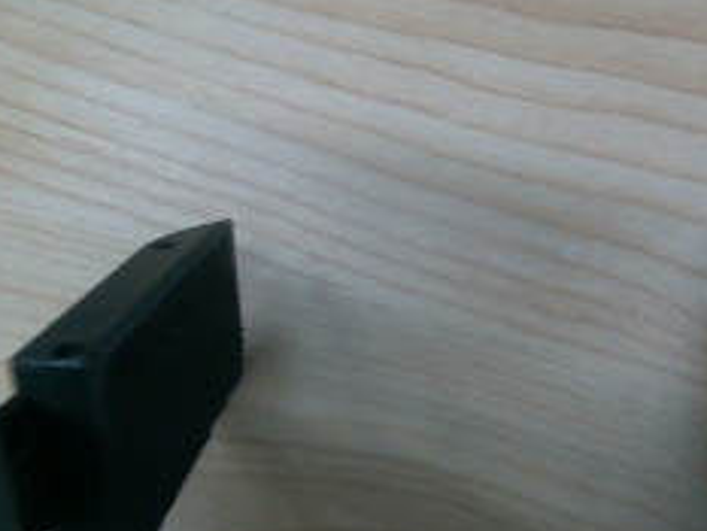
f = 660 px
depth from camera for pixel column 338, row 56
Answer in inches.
Approximately 5.1 inches.
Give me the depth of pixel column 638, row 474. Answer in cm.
Approximately 9.3 centimetres.
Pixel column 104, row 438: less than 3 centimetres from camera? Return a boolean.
False
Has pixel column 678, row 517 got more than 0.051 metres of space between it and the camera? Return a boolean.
True
